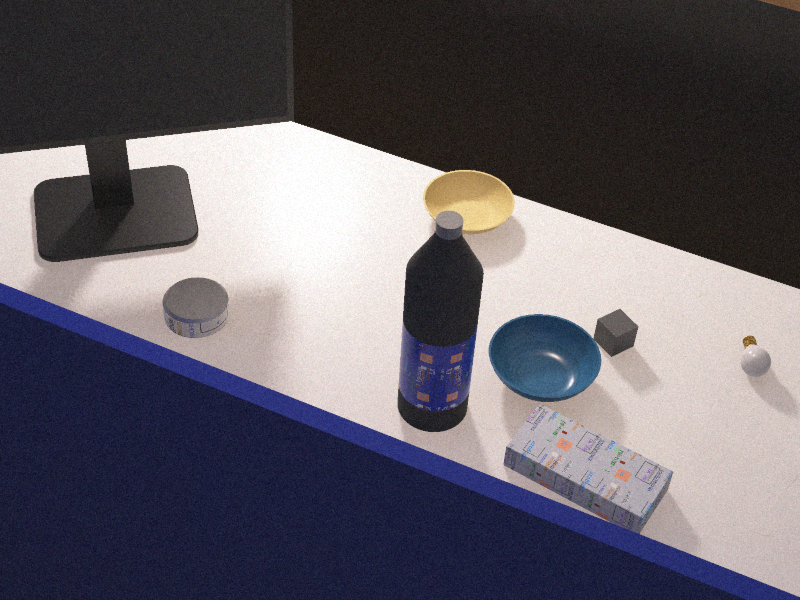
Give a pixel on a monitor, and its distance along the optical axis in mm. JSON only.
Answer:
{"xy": [129, 93], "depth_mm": 1740}

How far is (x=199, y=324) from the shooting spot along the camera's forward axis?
1.701 m

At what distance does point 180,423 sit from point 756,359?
840 millimetres

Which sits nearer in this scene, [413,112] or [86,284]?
[86,284]

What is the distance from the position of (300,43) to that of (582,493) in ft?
3.841

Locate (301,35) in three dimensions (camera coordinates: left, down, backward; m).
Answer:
(0.177, -0.477, -2.391)

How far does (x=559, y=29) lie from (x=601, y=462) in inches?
33.80

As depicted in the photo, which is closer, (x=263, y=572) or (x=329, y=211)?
(x=263, y=572)

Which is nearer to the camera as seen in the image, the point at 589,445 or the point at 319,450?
the point at 319,450

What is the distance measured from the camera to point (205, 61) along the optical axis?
1733mm

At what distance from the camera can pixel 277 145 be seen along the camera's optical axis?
2008 mm

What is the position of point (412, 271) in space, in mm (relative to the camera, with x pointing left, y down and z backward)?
(-14, -32, -1480)

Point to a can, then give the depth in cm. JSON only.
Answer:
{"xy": [196, 307], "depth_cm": 171.4}

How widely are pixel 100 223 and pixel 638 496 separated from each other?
835 millimetres

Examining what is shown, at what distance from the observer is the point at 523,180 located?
238.7 cm

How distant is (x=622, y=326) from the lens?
5.639 ft

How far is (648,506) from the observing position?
152.1 cm

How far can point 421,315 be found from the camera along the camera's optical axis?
149.5 cm

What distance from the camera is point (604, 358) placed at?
1.730m
